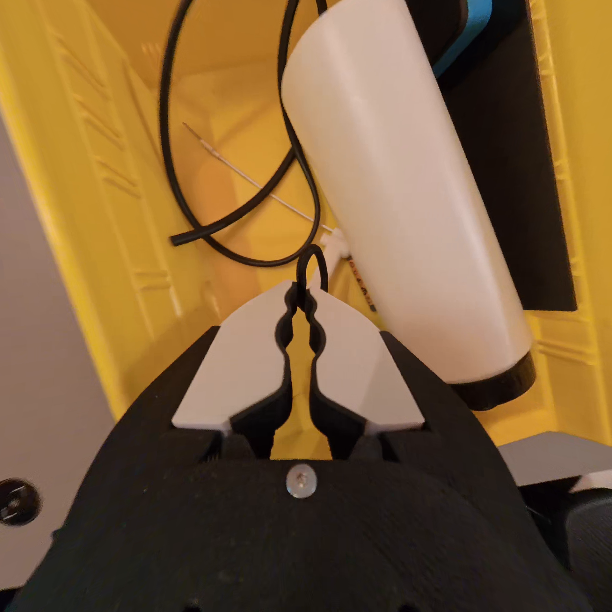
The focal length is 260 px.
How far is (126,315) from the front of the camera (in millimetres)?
98

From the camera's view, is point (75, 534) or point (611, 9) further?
point (611, 9)

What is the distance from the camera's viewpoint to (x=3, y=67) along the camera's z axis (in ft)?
0.249

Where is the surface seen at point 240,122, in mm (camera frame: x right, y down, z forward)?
(-44, -124, 174)

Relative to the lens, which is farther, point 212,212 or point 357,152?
point 212,212

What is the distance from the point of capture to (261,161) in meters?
0.177

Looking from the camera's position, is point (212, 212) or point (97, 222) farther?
point (212, 212)

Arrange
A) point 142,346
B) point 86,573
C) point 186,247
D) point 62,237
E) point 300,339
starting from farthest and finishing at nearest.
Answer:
point 300,339 → point 186,247 → point 142,346 → point 62,237 → point 86,573

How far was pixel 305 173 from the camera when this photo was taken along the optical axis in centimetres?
17.3

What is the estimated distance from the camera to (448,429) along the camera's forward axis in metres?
0.062

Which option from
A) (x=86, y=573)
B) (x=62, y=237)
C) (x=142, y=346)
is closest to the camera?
(x=86, y=573)

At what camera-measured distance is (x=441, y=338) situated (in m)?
0.134

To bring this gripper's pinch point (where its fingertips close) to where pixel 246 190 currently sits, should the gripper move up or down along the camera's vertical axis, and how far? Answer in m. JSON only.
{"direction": "up", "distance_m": 0.070}

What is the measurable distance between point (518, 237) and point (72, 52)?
8.94 inches

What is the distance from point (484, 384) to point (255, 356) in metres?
0.122

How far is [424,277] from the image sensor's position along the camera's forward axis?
0.421 ft

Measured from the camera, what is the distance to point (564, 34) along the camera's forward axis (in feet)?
0.345

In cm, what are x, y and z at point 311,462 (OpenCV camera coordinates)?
(0.1, 3.2, 5.3)

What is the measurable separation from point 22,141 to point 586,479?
1.378 ft

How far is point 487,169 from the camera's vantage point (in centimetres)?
14.3

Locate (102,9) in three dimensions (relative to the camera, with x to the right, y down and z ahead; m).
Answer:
(-0.098, -0.143, 0.124)

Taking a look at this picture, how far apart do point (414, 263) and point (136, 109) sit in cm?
17.4

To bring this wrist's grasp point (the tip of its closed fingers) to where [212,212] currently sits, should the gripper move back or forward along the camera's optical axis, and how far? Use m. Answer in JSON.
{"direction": "forward", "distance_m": 0.033}

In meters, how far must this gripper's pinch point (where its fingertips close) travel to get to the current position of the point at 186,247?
0.079

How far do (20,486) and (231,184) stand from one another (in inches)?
10.06

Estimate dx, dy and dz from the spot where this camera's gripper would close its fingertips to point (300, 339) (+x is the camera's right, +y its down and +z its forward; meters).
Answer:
(-0.003, 0.035, 0.046)
